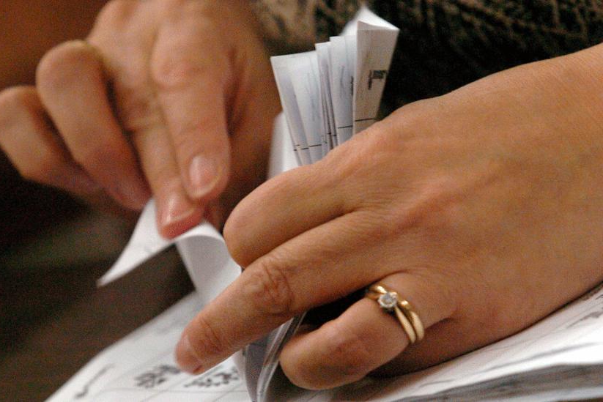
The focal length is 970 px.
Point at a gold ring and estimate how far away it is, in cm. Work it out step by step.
Pixel: (398, 310)
Opposite edges: (372, 285), (423, 337)
Size in the image = √((423 - 372)² + (337 - 285)²) = 73 px
Physical size ≈ 1.9 cm
Depth = focal length · physical size / size in the image = 970 · 1.9 / 73 = 25.2 cm
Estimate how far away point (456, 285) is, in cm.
25.7
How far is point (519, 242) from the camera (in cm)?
26.1
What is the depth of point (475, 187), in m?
0.26
